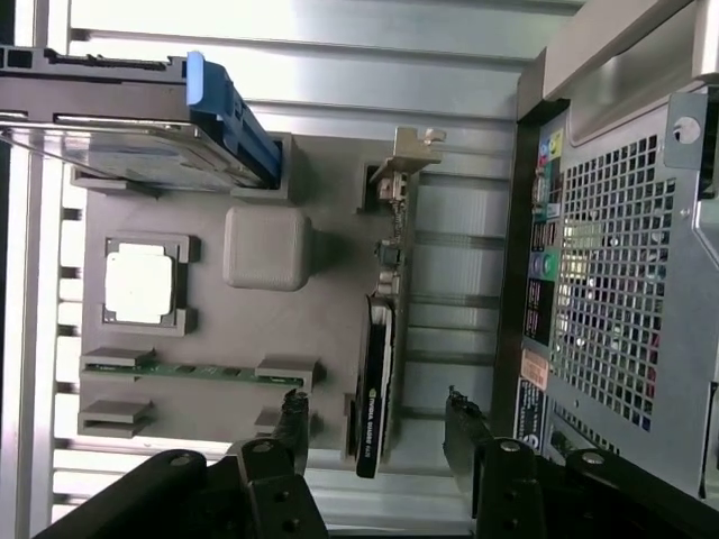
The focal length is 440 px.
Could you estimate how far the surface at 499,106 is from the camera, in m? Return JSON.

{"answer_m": 0.292}

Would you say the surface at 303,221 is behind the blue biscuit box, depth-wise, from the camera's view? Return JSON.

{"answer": null}

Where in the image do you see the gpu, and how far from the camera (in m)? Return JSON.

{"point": [375, 371], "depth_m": 0.219}

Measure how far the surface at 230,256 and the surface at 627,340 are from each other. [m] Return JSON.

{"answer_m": 0.156}

